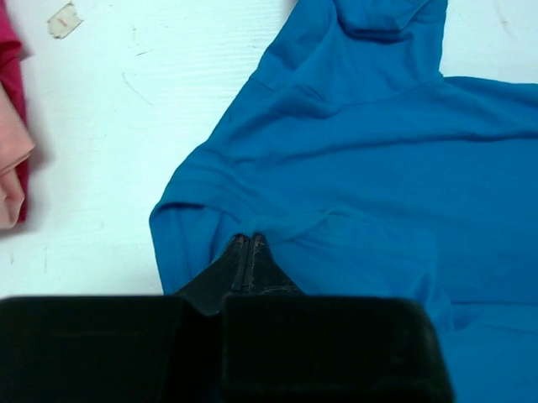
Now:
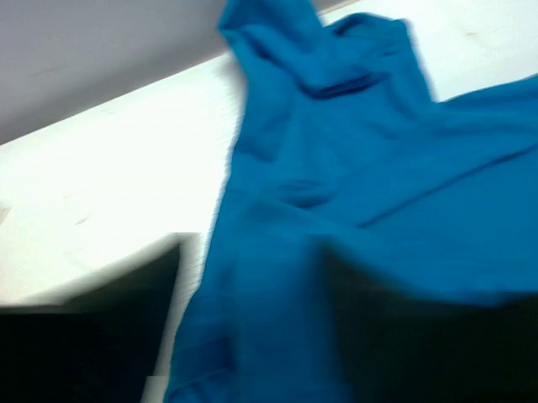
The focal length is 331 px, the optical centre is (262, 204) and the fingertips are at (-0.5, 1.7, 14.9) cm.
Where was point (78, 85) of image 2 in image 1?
out of view
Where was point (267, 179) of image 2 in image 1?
[287, 78]
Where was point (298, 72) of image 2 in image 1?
[343, 5]
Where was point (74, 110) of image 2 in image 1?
out of view
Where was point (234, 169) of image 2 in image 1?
[261, 64]
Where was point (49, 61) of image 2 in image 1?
out of view
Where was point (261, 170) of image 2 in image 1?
[284, 73]
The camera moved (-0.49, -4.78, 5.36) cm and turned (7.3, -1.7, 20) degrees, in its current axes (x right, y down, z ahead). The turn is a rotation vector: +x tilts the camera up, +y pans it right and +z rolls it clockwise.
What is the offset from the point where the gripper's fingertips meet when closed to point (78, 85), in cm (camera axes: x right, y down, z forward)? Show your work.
Match in image 1: out of view, so can't triangulate
Depth ≈ 23.8 cm
Right of the camera ≈ -13.4 cm
Down from the camera ≈ -8.7 cm
Offset = (right, down, depth) − fingertips = (-13.4, -8.7, 23.8) − (-0.5, 1.7, 14.9) = (-12.9, -10.4, 8.9) cm
Between the fingers? no
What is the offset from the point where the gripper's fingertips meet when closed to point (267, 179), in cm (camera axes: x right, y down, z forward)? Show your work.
Match in image 1: (287, 78)
Lens distortion: small
Without the rotation = (287, 78) rotated by (-7.3, 1.7, -20) degrees = (260, 121)
Parallax in y = 121 − 179 = -58 px
Pixels from centre = 121 − 204 = -83 px
Depth = (focal length × move down − pixels from centre × move ahead) / parallax = (331 × (-4.78) − (-83) × 5.36) / (-58) = (-1582.18 − (-444.88)) / (-58) = -1137.3 / (-58) = 19.6 cm
Right of the camera = (x − centre x) × depth / focal length = (267 − 262) × 19.6 / 331 = 0.3 cm
Down from the camera = (y − centre y) × depth / focal length = (179 − 204) × 19.6 / 331 = -1.5 cm
Offset = (right, down, depth) − fingertips = (0.3, -1.5, 19.6) − (-0.5, 1.7, 14.9) = (0.8, -3.2, 4.7) cm
Between the fingers? no
